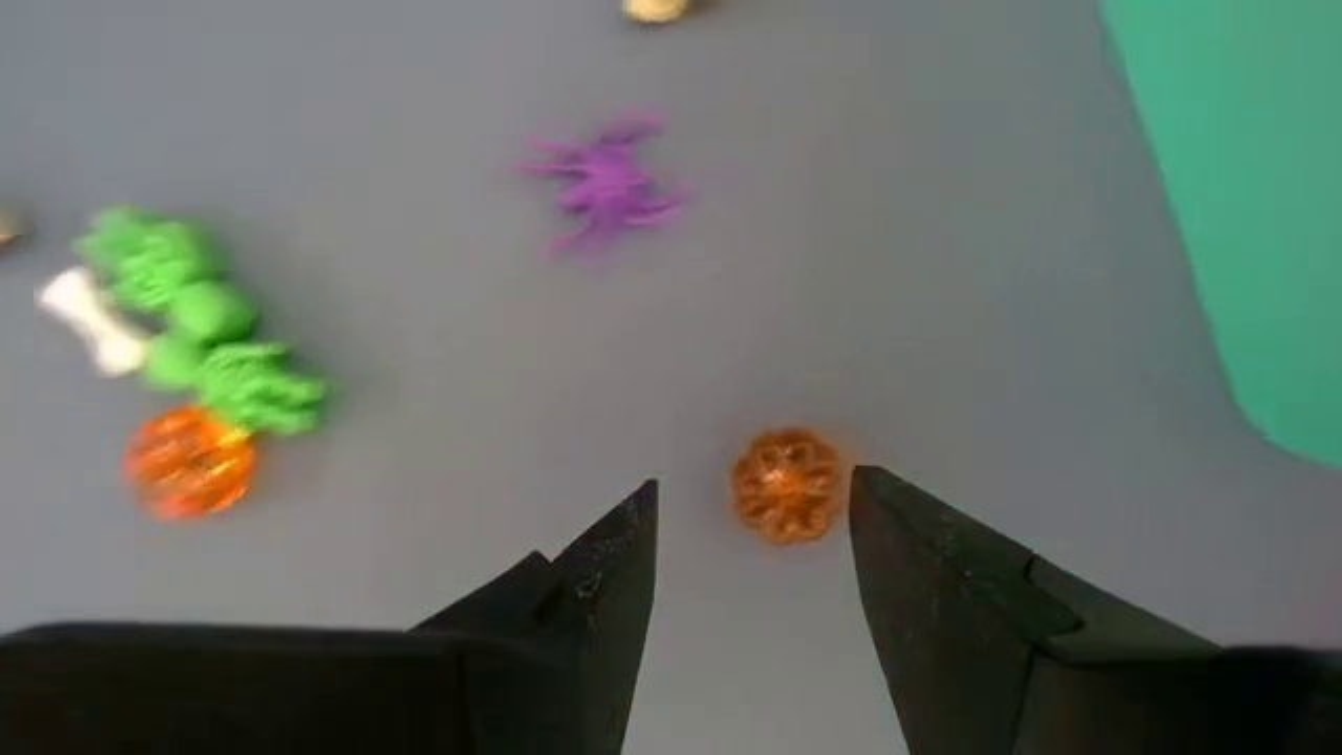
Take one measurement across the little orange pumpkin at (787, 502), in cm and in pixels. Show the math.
True span ≈ 2.3 cm
Endpoints: (787, 428), (787, 544)
Span in the image = 544 - 428 = 116 px
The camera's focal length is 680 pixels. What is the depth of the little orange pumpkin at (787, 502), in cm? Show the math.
Distance from the camera = focal length × true span / span in the image = 680 × 2.3 / 116 = 13.5 cm
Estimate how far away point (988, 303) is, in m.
0.136
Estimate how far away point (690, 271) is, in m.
0.139
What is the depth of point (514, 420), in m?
0.143
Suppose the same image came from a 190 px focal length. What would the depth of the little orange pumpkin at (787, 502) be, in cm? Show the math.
Distance from the camera = focal length × true span / span in the image = 190 × 2.3 / 116 = 3.8 cm
